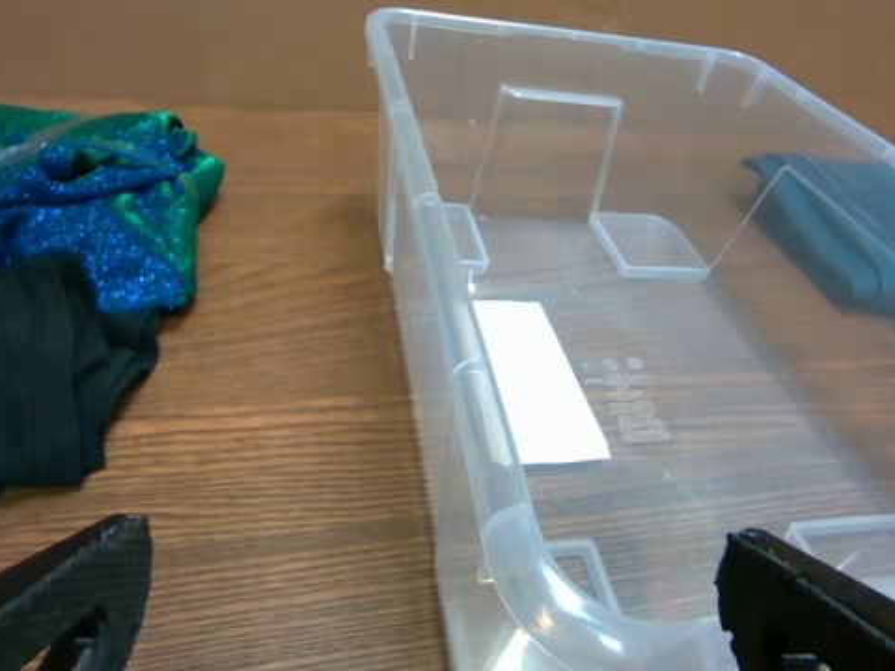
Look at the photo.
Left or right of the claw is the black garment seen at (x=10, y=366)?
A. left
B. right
A
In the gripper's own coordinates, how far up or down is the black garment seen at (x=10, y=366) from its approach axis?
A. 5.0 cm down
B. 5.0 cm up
A
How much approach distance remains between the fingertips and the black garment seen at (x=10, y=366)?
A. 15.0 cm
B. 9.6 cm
A
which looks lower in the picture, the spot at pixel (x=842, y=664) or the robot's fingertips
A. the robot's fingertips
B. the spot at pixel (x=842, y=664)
B
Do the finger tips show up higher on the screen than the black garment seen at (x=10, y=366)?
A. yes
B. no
B
